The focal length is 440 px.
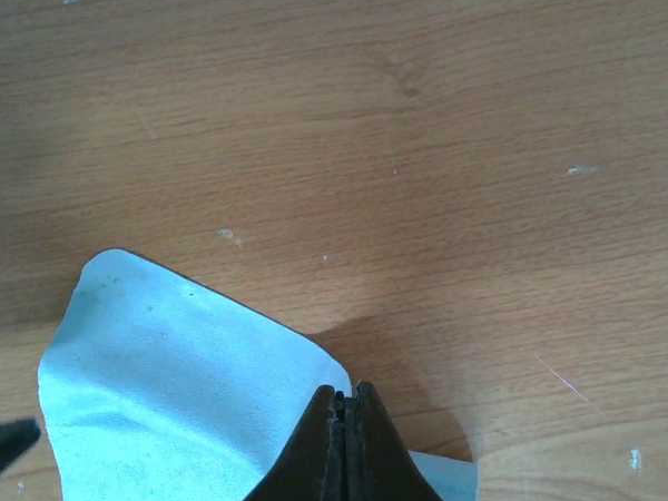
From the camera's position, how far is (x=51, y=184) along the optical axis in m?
0.139

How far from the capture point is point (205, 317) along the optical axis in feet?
0.453

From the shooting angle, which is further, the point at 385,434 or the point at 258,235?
the point at 258,235

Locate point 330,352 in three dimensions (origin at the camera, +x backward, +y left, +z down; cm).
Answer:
(-13.6, 0.1, 3.2)

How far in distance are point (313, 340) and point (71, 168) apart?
9.3cm

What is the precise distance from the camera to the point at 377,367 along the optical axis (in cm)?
13.5

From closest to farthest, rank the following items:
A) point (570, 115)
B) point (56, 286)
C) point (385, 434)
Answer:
point (385, 434)
point (570, 115)
point (56, 286)

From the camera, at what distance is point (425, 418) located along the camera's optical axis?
0.135m

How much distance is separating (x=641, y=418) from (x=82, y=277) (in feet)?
0.587

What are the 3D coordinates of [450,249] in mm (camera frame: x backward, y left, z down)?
(-128, -34, 0)

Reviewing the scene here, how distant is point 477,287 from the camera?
0.129 m

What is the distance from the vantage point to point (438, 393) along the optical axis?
0.134m

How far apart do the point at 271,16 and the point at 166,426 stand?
12.9 centimetres

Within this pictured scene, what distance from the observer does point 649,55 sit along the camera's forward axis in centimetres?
11.6

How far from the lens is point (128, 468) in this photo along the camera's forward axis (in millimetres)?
147

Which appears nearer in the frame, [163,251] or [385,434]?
[385,434]

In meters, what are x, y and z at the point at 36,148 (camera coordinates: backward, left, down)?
(-0.138, 0.094, -0.032)

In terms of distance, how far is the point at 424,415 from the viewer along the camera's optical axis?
0.135 meters

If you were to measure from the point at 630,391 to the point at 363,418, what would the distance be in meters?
0.100

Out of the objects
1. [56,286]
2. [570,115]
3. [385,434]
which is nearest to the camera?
[385,434]

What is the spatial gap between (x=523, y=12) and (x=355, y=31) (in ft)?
0.152

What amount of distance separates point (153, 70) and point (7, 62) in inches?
1.87
